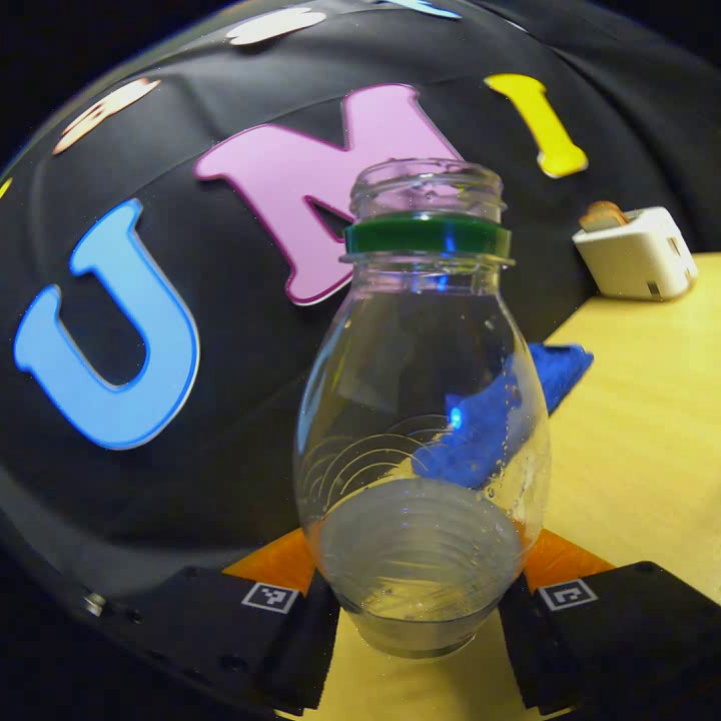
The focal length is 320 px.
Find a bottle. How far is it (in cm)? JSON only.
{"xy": [424, 444], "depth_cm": 6.8}
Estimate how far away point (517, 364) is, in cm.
7.3
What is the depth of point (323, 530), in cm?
7.3
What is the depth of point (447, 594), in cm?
6.2
